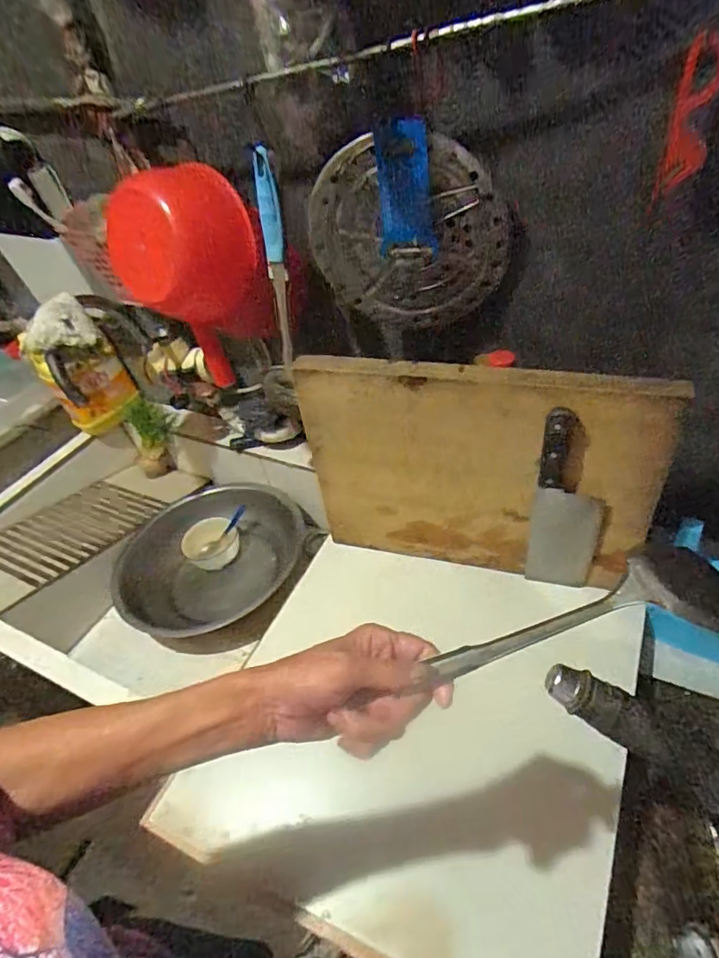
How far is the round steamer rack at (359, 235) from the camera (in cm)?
59.8
